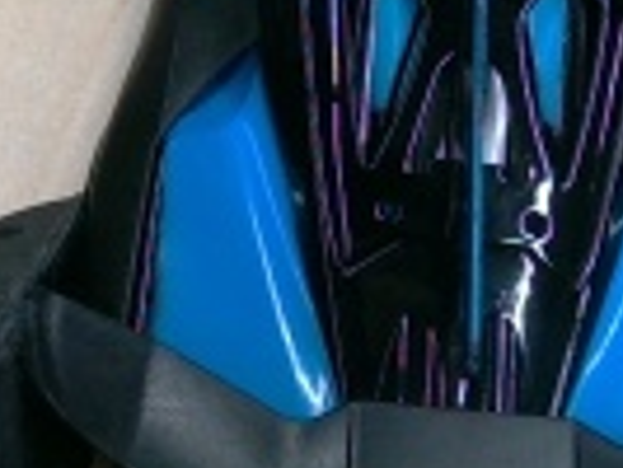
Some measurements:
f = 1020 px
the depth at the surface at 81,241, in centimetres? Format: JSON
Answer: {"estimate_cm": 8.5}
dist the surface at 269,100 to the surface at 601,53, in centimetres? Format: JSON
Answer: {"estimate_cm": 2.7}
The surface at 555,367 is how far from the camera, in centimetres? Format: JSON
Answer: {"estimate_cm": 7.3}
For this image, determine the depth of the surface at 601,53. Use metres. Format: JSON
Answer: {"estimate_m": 0.081}
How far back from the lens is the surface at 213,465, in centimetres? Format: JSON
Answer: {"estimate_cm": 6.7}
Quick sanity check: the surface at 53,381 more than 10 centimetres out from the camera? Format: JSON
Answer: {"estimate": false}
